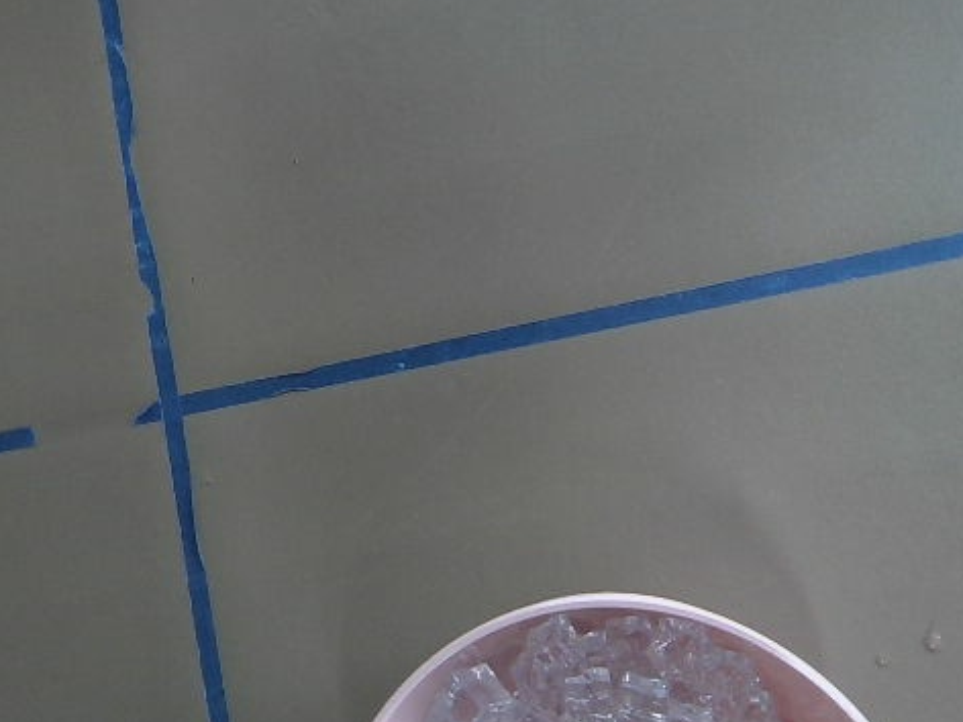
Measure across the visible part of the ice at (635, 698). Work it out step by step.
True span ~ 13.0 cm
Opposite edges: (437, 698), (772, 698)
Span in pixels = 772 - 437 = 335 px
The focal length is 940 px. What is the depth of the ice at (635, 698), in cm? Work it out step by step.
Distance = focal length * true span / span in pixels = 940 * 13.0 / 335 = 36.5 cm
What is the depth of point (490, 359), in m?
0.426
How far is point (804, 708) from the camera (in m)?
0.352
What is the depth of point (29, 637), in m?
0.454
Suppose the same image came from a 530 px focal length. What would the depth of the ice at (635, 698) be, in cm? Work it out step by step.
Distance = focal length * true span / span in pixels = 530 * 13.0 / 335 = 20.6 cm
